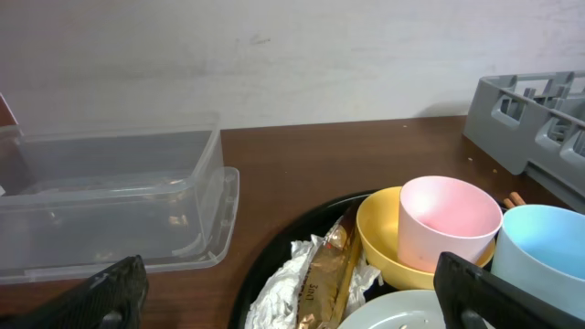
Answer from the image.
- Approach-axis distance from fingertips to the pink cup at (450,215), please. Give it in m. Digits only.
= 0.159
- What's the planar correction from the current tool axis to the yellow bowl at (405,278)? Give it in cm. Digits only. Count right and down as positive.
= +9.4, +12.1
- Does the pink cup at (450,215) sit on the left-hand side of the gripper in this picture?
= nope
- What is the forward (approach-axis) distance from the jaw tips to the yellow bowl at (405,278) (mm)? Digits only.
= 109
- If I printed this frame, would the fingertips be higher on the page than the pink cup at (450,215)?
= nope
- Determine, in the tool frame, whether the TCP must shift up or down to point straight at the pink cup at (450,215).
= down
